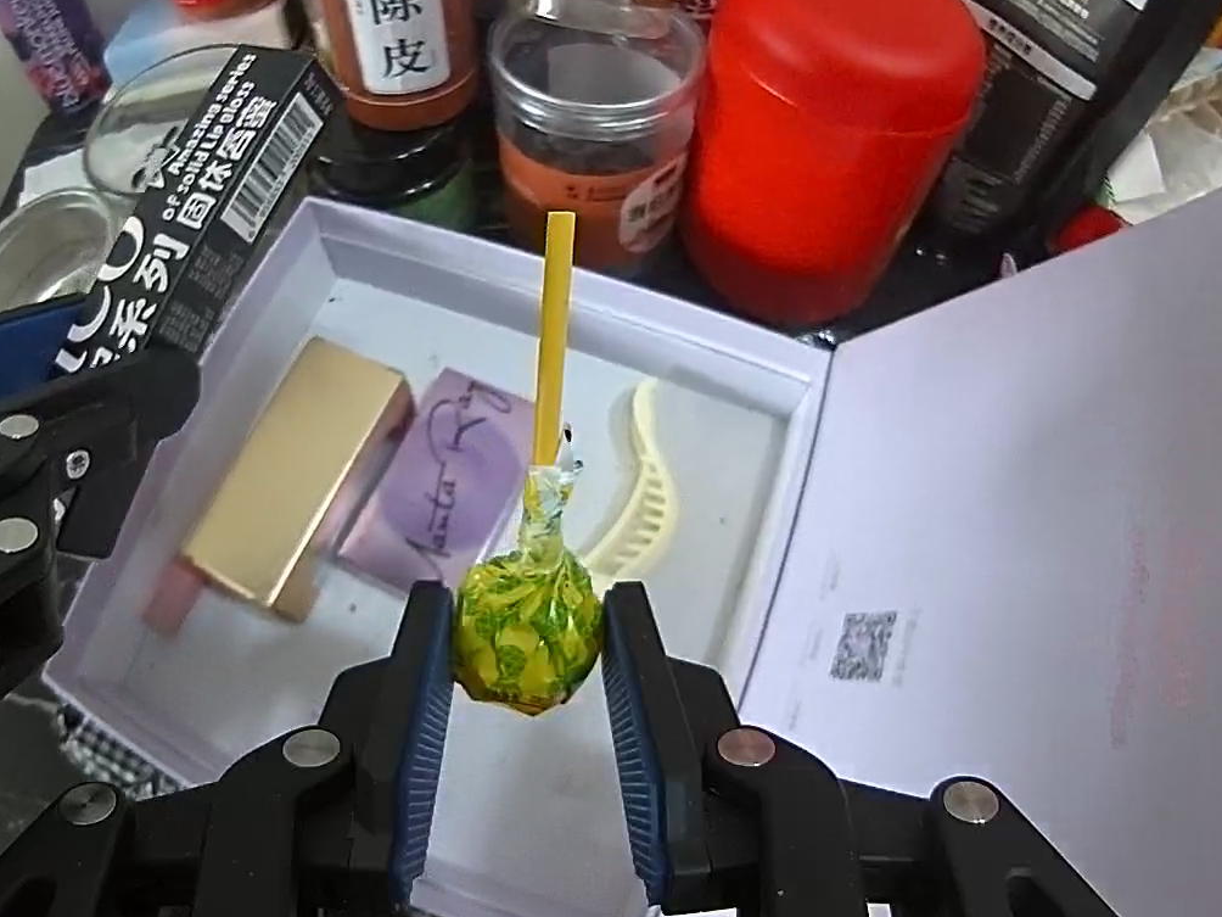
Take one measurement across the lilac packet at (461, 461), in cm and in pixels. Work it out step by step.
Physical span ≈ 8.6 cm
Edges: (394, 586), (500, 391)
Span in pixels = √((500 − 394)² + (586 − 391)²) = 222 px
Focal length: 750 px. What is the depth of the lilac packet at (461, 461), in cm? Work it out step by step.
Depth = focal length × physical span ÷ span in pixels = 750 × 8.6 ÷ 222 = 29.1 cm
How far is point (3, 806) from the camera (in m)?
0.24
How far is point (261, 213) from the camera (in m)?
0.15
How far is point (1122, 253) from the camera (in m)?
0.15
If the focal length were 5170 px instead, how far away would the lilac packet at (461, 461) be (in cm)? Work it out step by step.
Depth = focal length × physical span ÷ span in pixels = 5170 × 8.6 ÷ 222 = 200.3 cm
